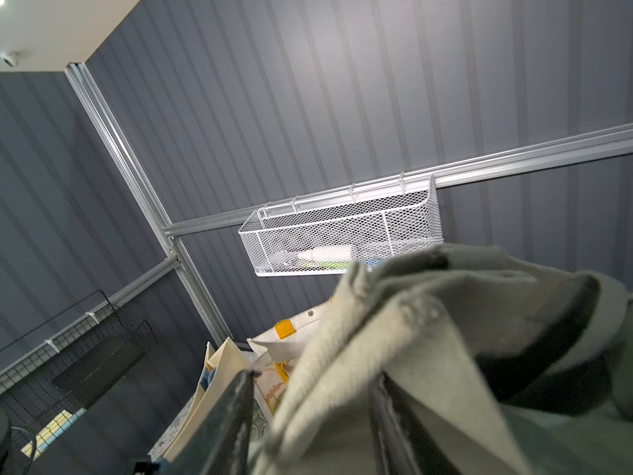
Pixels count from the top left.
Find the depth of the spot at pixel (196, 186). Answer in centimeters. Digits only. 73.4
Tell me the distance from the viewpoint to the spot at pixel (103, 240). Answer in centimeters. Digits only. 74.1
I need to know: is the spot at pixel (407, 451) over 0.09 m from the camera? No
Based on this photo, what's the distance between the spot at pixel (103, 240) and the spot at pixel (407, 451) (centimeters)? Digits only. 91.7
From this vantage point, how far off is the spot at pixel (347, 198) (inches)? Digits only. 21.4
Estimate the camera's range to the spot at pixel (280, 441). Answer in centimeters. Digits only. 8.6
